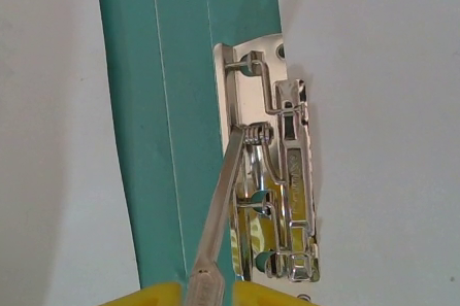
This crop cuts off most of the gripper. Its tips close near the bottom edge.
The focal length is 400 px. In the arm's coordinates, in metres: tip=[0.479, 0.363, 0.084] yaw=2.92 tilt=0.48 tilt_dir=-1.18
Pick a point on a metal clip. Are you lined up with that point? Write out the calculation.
Metal clip: at (285, 173)
Spot straight below the gripper: (211, 294)
Error right in the picture ~ 0.012 m
Error up in the picture ~ 0.023 m
Picture right, in the arm's axes = (cos(yaw), sin(yaw)) = (cos(2.92), sin(2.92)) = (-0.976, 0.220)
Picture up, in the arm's axes = (-sin(yaw), cos(yaw)) = (-0.220, -0.976)
Move = error right * picture right + error up * picture up = 0.012 * (-0.976, 0.220) + 0.023 * (-0.220, -0.976) = (-0.017, -0.020) m
Goal = tip + move = (0.479, 0.363) + (-0.017, -0.020) = (0.462, 0.343) m
Length of the move = sqrt((-0.017)**2 + (-0.020)**2) = 0.026 m
Lined up (within 0.02 m)? 0.026 >= 0.02, so no
